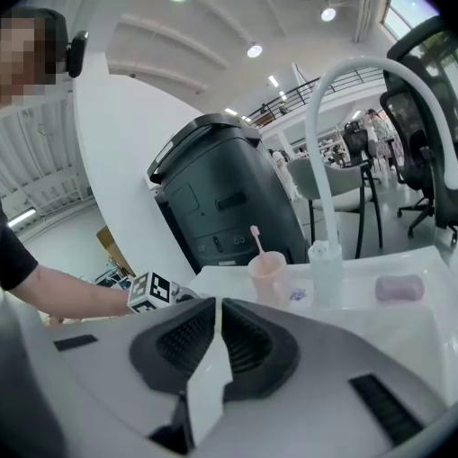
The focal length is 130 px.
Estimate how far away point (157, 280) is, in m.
0.248
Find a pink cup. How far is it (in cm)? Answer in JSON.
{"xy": [268, 267], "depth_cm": 29.3}
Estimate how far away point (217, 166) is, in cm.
47.5
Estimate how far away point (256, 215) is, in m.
0.494
